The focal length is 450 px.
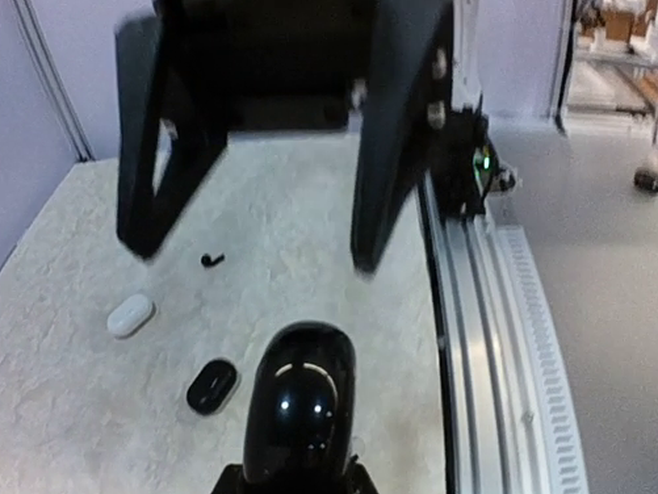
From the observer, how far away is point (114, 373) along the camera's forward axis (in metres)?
0.480

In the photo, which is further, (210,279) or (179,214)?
(210,279)

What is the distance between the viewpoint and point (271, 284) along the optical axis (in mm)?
564

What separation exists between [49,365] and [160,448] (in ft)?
0.704

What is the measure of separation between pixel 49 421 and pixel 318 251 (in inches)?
16.15

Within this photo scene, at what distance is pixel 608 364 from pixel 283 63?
0.477m

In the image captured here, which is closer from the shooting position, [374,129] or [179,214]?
[374,129]

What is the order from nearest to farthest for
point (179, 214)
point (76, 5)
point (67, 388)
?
point (179, 214), point (67, 388), point (76, 5)

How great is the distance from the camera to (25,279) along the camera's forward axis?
2.019 feet

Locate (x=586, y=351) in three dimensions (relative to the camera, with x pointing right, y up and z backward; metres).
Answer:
(0.294, -0.116, -0.444)

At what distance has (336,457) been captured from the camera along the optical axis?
0.252ft

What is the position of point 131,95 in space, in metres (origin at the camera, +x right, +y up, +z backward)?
(-0.058, 0.046, -0.120)

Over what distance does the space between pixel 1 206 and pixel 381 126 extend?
830mm

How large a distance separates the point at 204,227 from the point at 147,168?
21.76 inches

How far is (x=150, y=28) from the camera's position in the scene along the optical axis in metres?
0.123

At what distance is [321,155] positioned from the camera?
76.6 cm

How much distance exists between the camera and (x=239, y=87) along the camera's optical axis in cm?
15.8

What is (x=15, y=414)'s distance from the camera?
0.437 metres

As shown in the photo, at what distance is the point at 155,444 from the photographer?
16.22 inches

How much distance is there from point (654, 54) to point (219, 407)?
4.585 ft

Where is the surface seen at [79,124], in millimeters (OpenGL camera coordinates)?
(-557, 281, -874)

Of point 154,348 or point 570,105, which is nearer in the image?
point 154,348

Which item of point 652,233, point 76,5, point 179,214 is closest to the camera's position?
point 179,214
